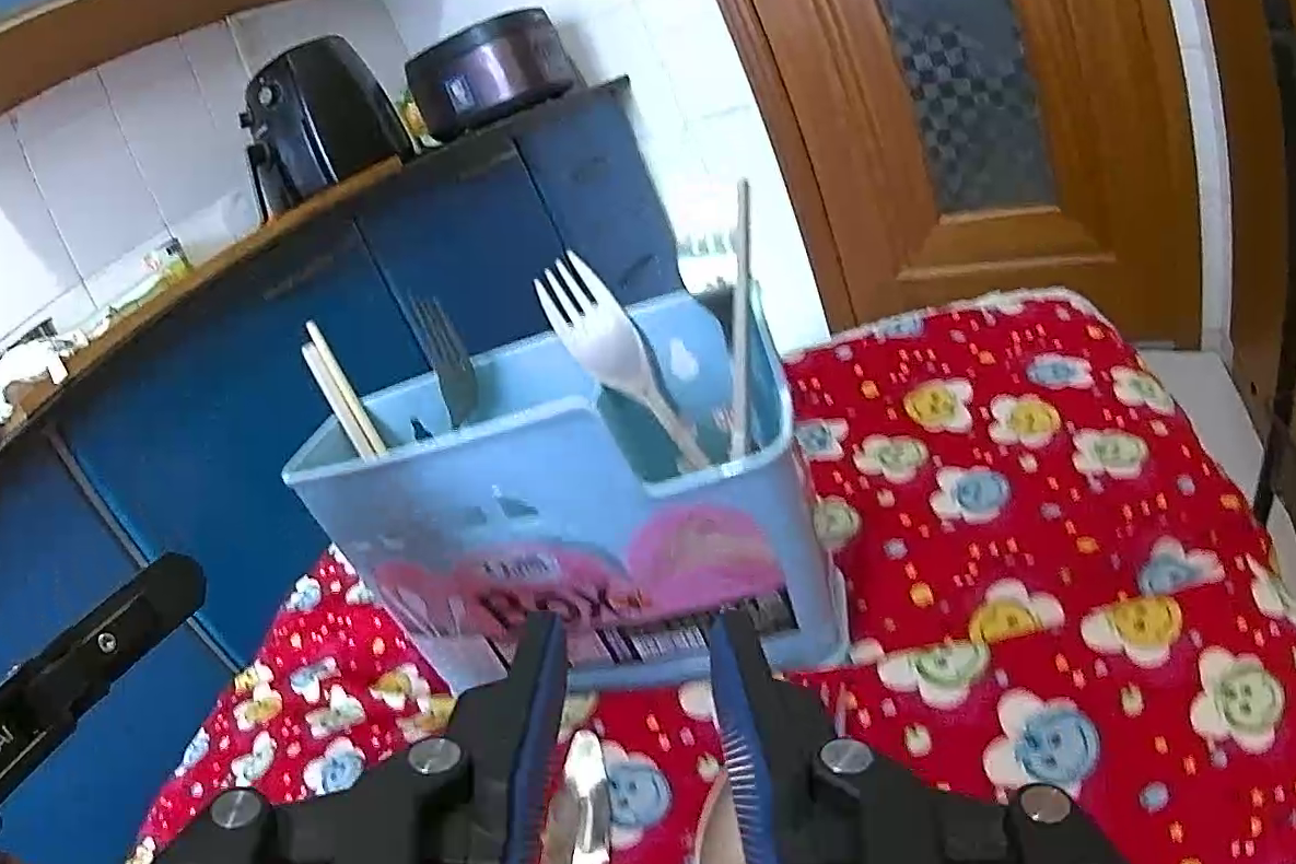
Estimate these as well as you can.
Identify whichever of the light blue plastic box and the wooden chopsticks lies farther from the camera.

The wooden chopsticks

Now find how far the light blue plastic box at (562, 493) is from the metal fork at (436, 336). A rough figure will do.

9 cm

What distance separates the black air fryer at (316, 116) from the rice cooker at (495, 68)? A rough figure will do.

36 cm

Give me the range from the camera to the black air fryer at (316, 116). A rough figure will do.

87 cm

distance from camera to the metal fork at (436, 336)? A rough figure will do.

24 cm

